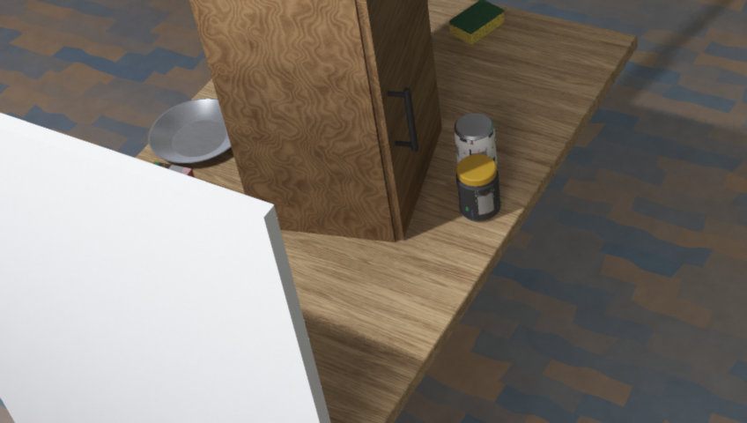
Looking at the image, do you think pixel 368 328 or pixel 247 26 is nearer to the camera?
pixel 247 26

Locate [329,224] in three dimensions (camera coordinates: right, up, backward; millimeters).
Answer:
(-73, -21, -1972)

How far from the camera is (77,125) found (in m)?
3.651

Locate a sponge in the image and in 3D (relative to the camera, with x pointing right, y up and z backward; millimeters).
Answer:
(477,21), at (199, 365, -2303)

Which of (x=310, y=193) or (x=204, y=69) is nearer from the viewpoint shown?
(x=310, y=193)

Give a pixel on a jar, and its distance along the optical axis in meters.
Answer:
(478, 188), 1.913 meters

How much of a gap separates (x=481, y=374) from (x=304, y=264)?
0.966 metres

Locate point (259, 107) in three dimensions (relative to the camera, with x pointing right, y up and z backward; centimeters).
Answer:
(-17.3, 15.7, -182.1)

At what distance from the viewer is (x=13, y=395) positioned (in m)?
2.034

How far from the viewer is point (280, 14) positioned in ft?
5.504

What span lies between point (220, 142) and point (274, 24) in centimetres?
53.3

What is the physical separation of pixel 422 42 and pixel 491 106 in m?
0.277

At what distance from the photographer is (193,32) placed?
3921mm

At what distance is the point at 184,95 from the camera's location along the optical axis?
12.101 ft

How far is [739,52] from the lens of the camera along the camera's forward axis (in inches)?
137.69

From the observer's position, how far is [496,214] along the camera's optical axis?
6.455 ft

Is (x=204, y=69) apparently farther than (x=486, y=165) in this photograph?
Yes

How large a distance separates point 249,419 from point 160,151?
28.43 inches

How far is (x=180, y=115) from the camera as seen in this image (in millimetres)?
2243
